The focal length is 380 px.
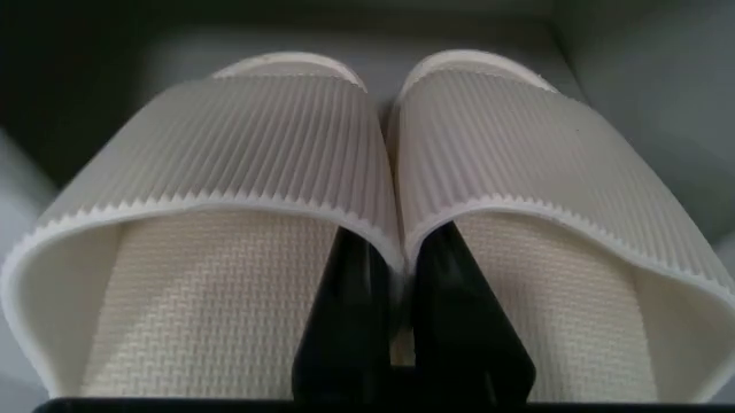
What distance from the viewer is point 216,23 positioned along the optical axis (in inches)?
12.29

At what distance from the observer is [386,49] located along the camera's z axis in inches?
12.64

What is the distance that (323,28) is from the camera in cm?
31.7

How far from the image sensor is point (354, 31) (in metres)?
0.32

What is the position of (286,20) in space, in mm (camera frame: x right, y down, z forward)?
(-67, -156, 315)

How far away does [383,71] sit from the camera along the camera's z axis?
12.48 inches

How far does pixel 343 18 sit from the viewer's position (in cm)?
31.4

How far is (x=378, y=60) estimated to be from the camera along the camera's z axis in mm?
322

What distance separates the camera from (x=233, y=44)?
31.9cm
